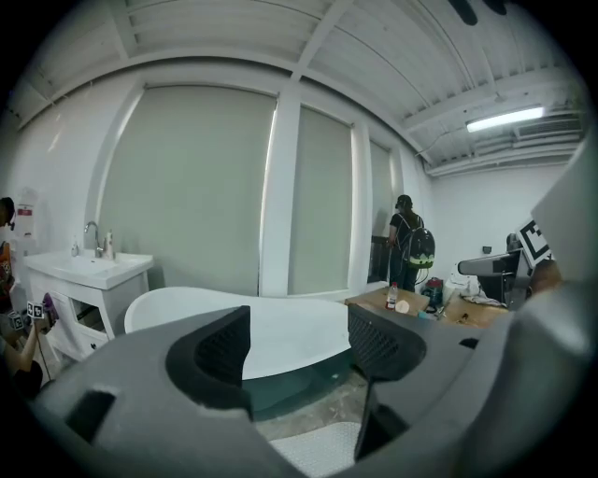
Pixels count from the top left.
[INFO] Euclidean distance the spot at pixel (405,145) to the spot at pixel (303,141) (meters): 2.08
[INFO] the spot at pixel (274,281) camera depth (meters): 1.07
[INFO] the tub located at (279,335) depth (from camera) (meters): 0.91
